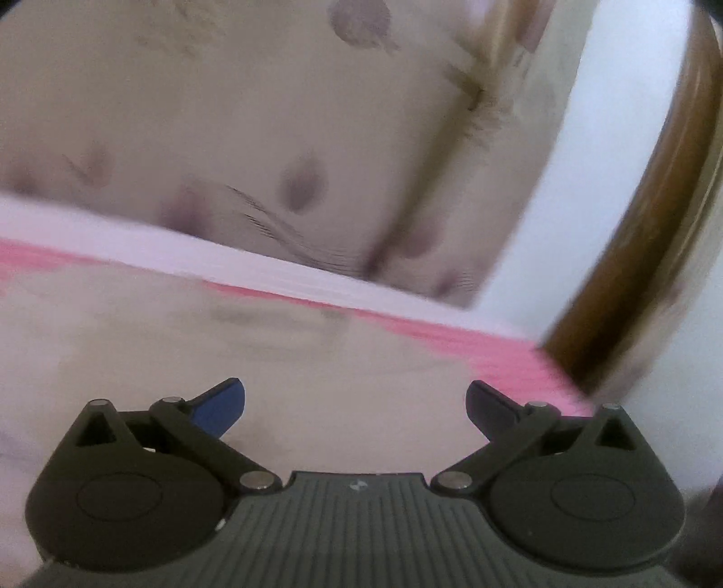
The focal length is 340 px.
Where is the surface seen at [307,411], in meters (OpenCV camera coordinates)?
(-0.035, 0.078, 0.230)

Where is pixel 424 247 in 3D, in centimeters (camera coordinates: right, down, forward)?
(9.8, -7.9, 47.7)

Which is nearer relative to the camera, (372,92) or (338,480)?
(338,480)

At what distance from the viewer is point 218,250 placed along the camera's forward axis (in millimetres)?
377

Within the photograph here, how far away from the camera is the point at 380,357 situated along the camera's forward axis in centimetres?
32.8

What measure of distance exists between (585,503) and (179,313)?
267 millimetres

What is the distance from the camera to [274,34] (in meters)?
0.277

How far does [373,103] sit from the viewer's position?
361 mm

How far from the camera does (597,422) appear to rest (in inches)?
2.89

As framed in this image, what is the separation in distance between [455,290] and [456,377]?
0.858ft

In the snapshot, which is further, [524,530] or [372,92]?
[372,92]

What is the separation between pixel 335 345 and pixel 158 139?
30.4 centimetres

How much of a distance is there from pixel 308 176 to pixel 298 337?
21.2 centimetres

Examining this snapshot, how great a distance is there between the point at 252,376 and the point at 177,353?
0.057 metres

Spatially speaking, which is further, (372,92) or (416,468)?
(372,92)

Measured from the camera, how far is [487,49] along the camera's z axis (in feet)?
1.048

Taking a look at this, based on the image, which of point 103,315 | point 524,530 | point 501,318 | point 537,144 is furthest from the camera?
point 501,318

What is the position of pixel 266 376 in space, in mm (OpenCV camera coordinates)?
(-67, 55, 241)

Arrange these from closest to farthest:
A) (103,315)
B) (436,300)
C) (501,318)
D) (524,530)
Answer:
(524,530)
(103,315)
(436,300)
(501,318)

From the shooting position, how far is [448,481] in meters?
0.060

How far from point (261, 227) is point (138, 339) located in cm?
25.4

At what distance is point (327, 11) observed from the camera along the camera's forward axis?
274 mm

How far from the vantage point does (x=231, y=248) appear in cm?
39.3
